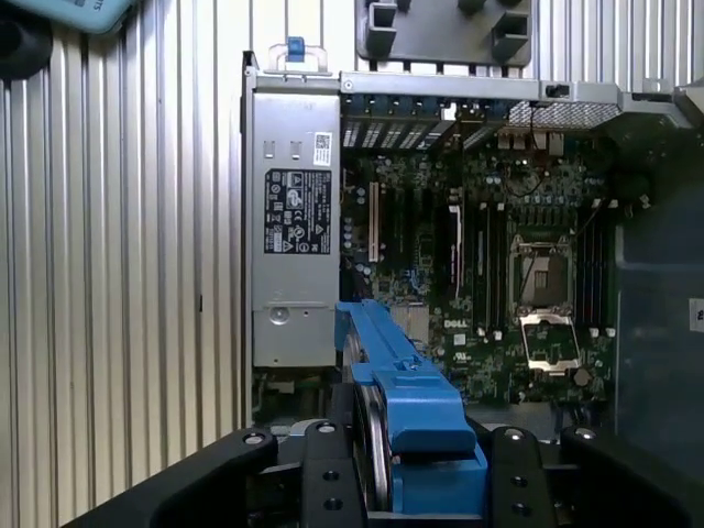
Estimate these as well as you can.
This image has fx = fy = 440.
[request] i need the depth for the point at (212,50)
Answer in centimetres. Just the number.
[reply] 49.5
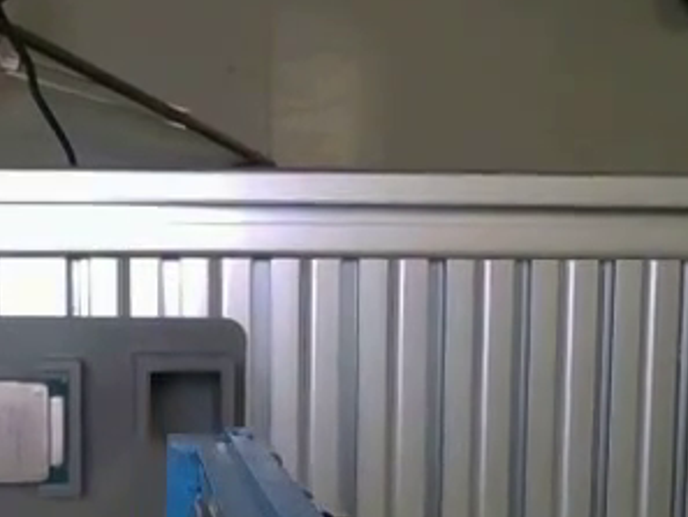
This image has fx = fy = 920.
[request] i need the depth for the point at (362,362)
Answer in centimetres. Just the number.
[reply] 41.6
